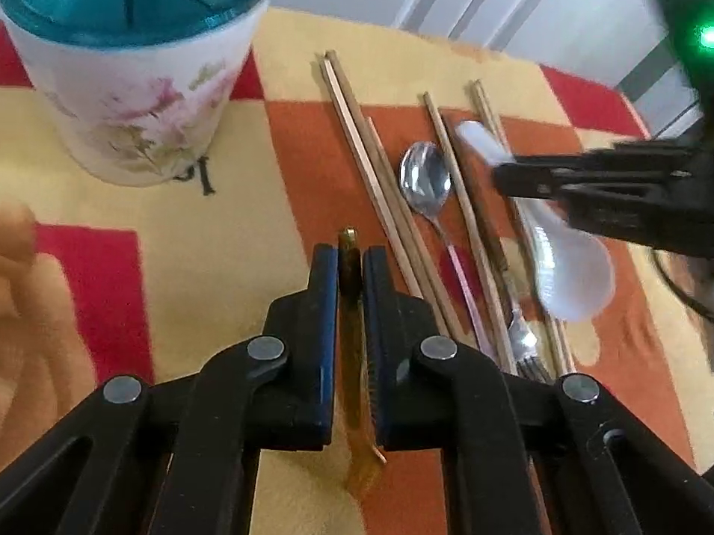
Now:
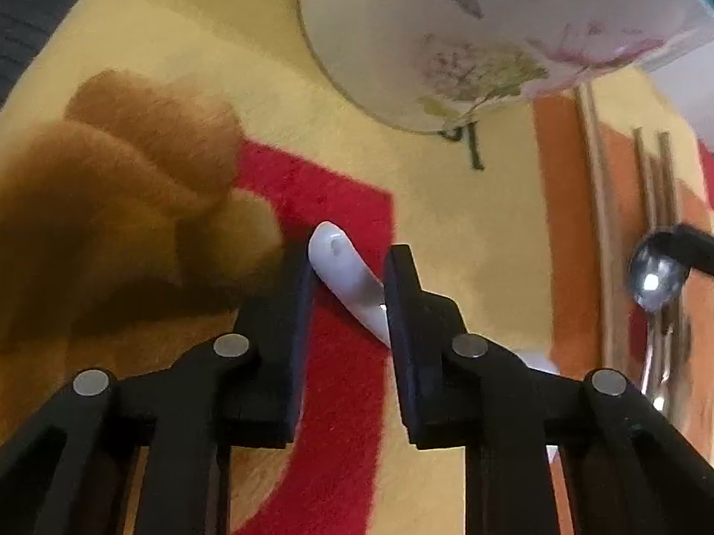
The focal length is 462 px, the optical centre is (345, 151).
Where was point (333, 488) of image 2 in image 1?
hidden
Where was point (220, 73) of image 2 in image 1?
[21, 193]
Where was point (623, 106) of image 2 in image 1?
[401, 80]
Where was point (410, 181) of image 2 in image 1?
[151, 221]
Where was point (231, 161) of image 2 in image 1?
[33, 240]
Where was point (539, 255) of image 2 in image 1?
[289, 242]
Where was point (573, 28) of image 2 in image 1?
[110, 103]
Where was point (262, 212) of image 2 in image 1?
[54, 265]
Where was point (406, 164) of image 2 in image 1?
[146, 209]
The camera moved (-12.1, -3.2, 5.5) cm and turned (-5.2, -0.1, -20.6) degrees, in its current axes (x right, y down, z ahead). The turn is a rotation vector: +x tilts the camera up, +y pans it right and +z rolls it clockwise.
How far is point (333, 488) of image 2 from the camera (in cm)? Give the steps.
Same point in image 1: hidden, so can't triangulate
Depth by eye ≈ 10.9 cm
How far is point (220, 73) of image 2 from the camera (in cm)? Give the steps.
Same point in image 1: (21, 193)
Lens distortion: too large to triangulate
Depth by eye ≈ 13.7 cm
